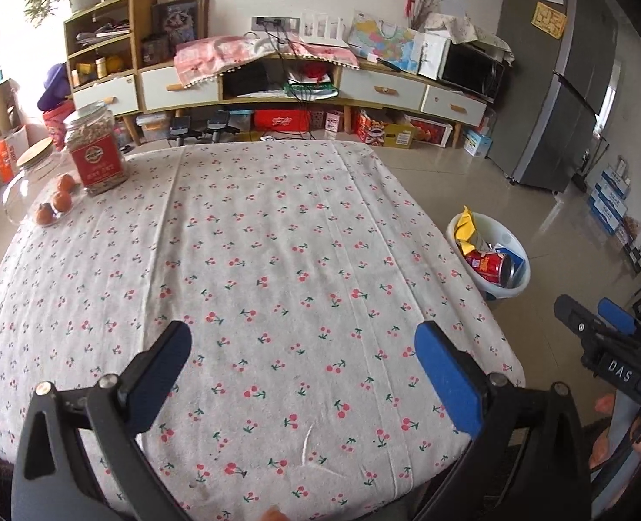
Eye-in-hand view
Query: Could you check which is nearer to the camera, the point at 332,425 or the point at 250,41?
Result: The point at 332,425 is closer to the camera.
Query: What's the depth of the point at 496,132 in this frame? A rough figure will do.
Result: 1352 mm.
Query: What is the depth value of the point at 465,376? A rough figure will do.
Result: Depth: 72 mm.
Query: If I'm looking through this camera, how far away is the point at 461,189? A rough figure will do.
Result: About 1149 mm from the camera.
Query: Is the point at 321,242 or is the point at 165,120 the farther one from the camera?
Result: I'd go with the point at 165,120.
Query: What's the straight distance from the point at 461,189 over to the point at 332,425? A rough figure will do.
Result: I'd say 1264 mm.
